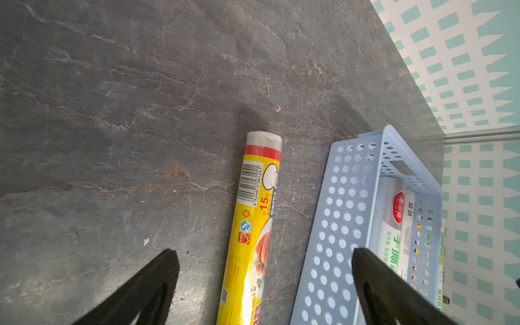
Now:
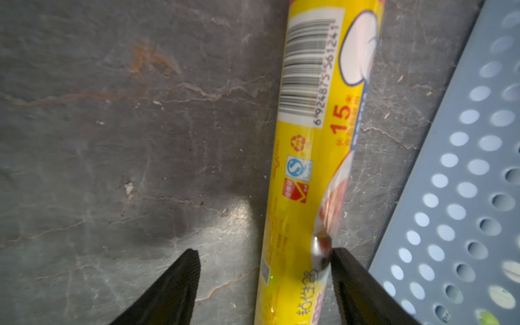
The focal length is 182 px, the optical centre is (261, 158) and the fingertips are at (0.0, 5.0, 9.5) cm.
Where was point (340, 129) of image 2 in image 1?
[264, 207]
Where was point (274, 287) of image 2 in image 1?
[230, 303]
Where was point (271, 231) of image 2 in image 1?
[230, 265]
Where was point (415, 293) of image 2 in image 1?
[317, 311]
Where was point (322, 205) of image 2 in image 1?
[257, 245]
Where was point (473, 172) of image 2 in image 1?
[333, 229]
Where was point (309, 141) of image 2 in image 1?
[251, 213]
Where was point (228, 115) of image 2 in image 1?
[211, 198]
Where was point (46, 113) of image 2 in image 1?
[116, 196]
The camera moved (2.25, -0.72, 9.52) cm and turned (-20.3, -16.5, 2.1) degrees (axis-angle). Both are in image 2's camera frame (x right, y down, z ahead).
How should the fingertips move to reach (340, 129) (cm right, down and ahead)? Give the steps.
Match in image 1: (264, 207)
Lens distortion: small, but non-square pixels can throw off triangulation
Estimated depth: about 7.6 cm
Right of the camera = (x - centre x) * depth / focal length = (340 - 261) * 7.6 / 182 = 3.3 cm
Down from the camera = (y - centre y) * depth / focal length = (129 - 158) * 7.6 / 182 = -1.2 cm
Offset = (right, down, depth) - fingertips = (3.3, -1.2, 7.6) - (0.0, 5.0, 9.5) = (3.3, -6.2, -1.9) cm
Between the fingers? no
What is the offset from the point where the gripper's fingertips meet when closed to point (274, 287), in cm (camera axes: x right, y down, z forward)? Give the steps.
Match in image 1: (230, 303)
Lens distortion: small
Without the rotation = (230, 303) rotated by (20.3, 16.5, -2.1) degrees = (287, 218)
Disparity in y = 218 - 287 = -69 px
Pixels from centre = 218 - 158 = 60 px
Depth = (focal length * move down - pixels from centre * move ahead) / disparity = (182 * (-0.72) - 60 * 9.52) / (-69) = (-131.04 - 571.2) / (-69) = -702.24 / (-69) = 10.2 cm
Right of the camera: about 0.7 cm
Down from the camera: about 6.8 cm
Offset = (right, down, depth) - fingertips = (0.7, 6.8, 10.2) - (0.0, 5.0, 9.5) = (0.7, 1.8, 0.7) cm
Between the fingers? no
